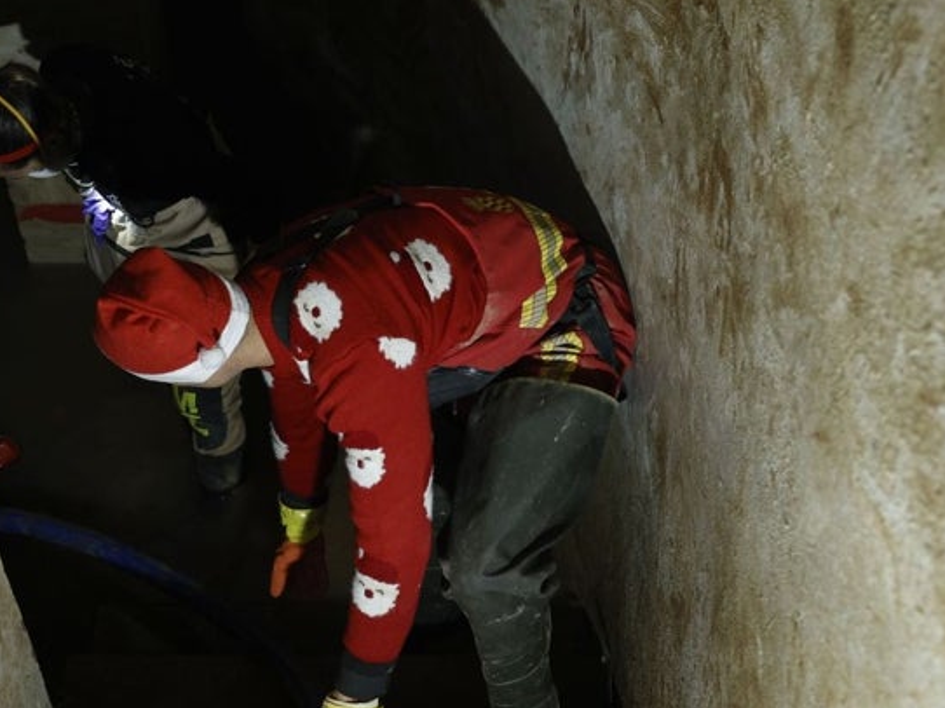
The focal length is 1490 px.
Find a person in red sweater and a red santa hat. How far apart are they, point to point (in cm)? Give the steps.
Person in red sweater: at (379, 405), depth ≈ 239.3 cm
Red santa hat: at (168, 319), depth ≈ 238.7 cm
Offset across the image ≈ 36.6 cm
Depth offset = 239.3 − 238.7 = 0.6 cm
Total distance = √(offset across the image² + depth offset²) = √(36.6² + 0.6²) = 36.6 cm
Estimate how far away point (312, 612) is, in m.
3.610
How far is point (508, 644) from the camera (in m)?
2.757
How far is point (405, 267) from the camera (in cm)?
247.1
